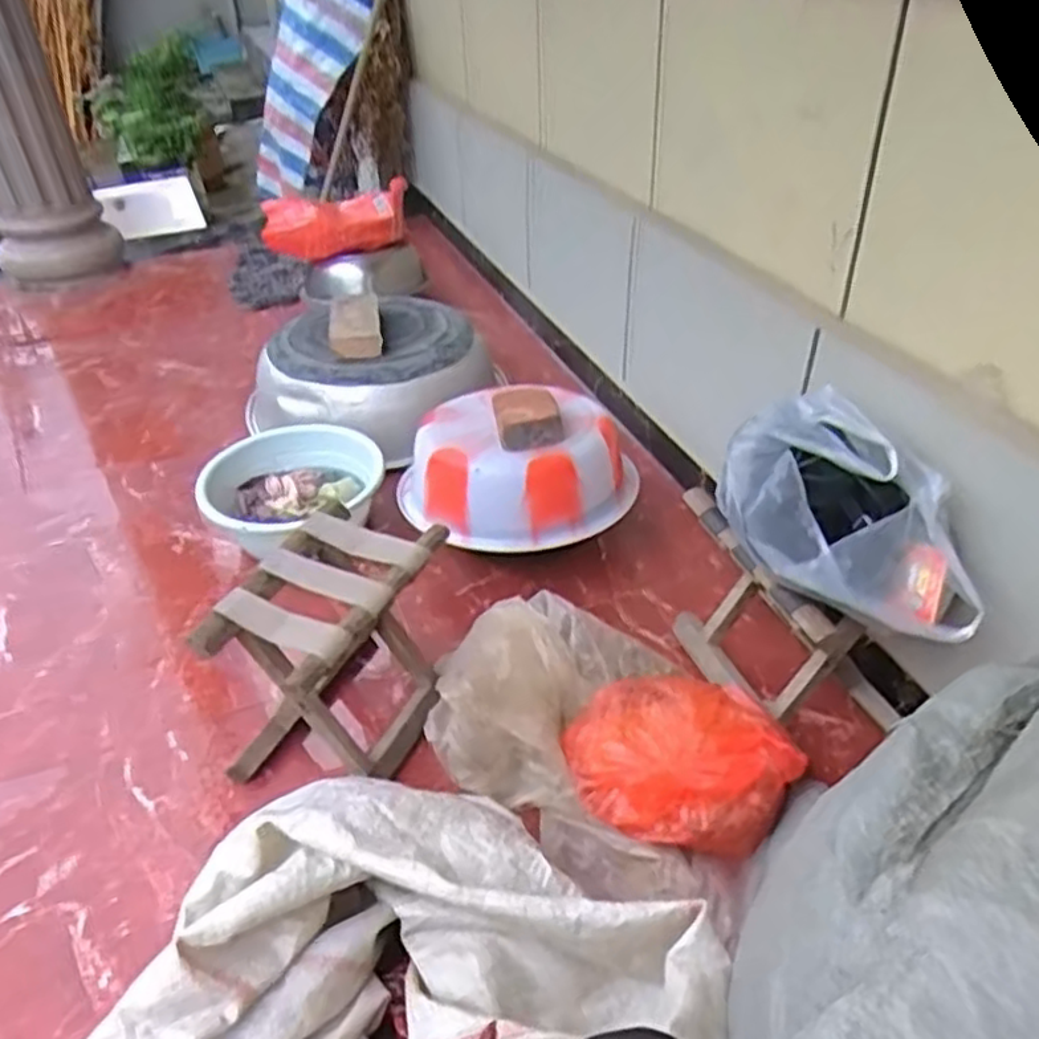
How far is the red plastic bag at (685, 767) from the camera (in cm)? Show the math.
Endpoints: (565, 761), (808, 761)
Real size ~ 32.6 cm
Size in the image = 808 - 565 = 243 px
Focal length ~ 830 px
Distance from the camera = focal length * real size / size in the image = 830 * 32.6 / 243 = 111.3 cm
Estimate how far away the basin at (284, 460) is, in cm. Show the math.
Endpoints: (200, 515), (382, 456)
Real size ~ 36.8 cm
Size in the image = sqrt((382 - 200)**2 + (515 - 456)**2) = 191 px
Distance from the camera = focal length * real size / size in the image = 830 * 36.8 / 191 = 159.9 cm
